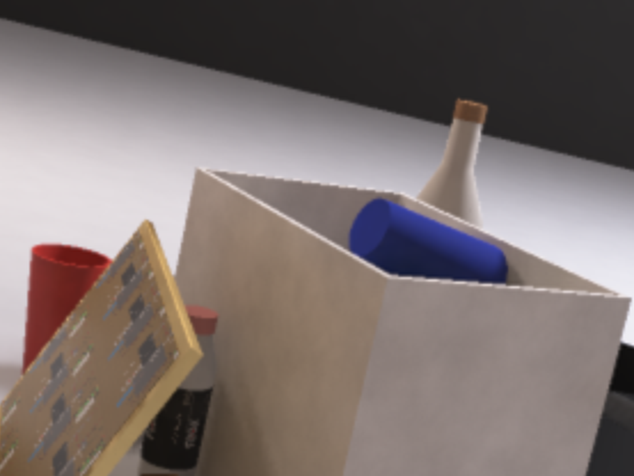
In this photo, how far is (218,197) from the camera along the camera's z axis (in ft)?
3.189

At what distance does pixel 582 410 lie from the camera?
86.7cm

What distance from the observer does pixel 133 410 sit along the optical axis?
0.685 meters

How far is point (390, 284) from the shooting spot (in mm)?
762

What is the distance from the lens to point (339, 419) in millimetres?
793

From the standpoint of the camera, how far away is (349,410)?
0.785 metres

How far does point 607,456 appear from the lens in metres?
1.031

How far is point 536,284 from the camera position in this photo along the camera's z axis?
0.939 m
